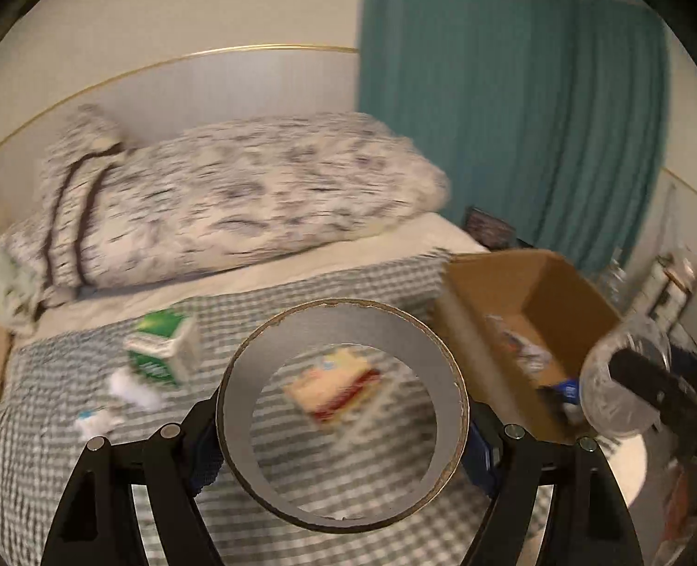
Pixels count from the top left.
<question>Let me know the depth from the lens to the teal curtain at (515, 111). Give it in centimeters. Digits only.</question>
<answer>139</answer>
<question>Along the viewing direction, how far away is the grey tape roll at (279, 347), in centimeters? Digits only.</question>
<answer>10</answer>
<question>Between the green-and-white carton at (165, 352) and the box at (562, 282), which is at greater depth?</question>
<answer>box</answer>
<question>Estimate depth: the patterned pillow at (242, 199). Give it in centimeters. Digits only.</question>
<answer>52</answer>
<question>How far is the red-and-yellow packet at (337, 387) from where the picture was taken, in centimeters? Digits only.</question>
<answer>33</answer>
